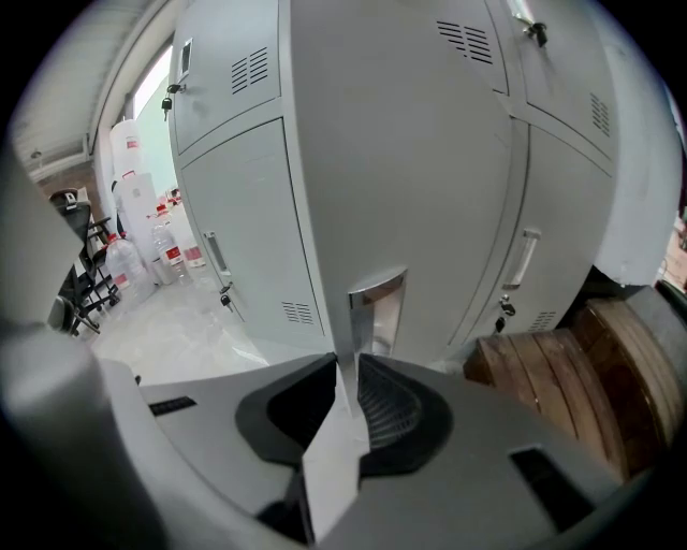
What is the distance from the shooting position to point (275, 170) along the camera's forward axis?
191mm

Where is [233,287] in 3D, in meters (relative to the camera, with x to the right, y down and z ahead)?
(-0.273, 0.024, 0.348)

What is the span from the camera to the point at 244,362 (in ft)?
1.266

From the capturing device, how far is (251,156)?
184 millimetres

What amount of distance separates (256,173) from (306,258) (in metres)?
0.153

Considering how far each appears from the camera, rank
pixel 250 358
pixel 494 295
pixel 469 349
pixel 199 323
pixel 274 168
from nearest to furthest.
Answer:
pixel 274 168 < pixel 494 295 < pixel 469 349 < pixel 250 358 < pixel 199 323

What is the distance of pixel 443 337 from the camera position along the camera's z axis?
282 mm

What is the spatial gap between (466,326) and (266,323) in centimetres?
46.5

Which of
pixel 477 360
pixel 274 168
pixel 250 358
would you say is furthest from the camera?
pixel 250 358

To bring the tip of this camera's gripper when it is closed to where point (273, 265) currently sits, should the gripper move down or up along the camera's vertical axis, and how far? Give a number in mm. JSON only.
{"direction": "up", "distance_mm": 74}

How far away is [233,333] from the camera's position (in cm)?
47.1

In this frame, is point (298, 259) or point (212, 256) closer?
point (298, 259)

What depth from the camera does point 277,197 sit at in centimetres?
21.3

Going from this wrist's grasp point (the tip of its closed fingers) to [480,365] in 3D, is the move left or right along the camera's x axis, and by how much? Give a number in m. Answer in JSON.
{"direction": "right", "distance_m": 0.281}

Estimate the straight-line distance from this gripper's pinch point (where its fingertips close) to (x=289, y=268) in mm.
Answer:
209

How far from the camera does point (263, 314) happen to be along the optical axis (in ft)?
1.230

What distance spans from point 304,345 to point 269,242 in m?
0.285

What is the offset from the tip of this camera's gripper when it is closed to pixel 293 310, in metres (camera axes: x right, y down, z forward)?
(-0.108, 0.020, 0.234)

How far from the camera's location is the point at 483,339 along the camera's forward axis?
0.894ft

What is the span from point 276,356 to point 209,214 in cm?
37.8

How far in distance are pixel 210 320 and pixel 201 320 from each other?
0.197ft

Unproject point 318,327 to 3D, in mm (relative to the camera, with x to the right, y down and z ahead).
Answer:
(-63, 112, 354)

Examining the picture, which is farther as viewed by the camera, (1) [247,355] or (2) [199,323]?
(2) [199,323]

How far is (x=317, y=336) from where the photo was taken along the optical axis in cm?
37.5

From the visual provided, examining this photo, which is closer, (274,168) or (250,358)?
(274,168)

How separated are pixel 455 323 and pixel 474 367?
130 millimetres

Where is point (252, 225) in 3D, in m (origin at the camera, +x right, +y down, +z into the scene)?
(-0.158, -0.088, 0.246)
